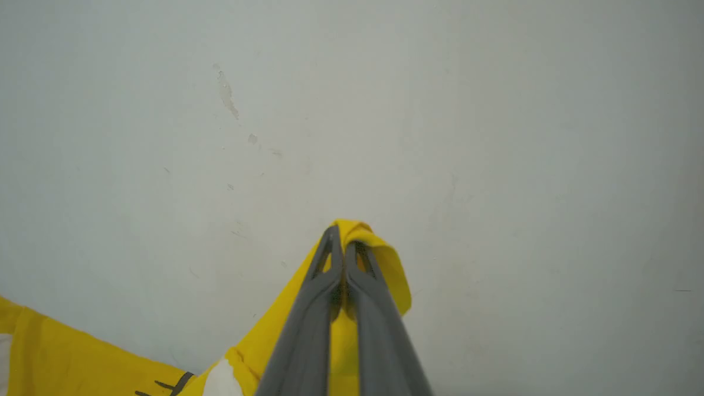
If I'm looking through this camera, how far away is pixel column 409, row 263? 20.7 in
If I'm looking through this camera, how far away is pixel column 177, row 6? 17.2 in
If I'm looking through this camera, how far away is pixel column 613, row 32? 15.4 in
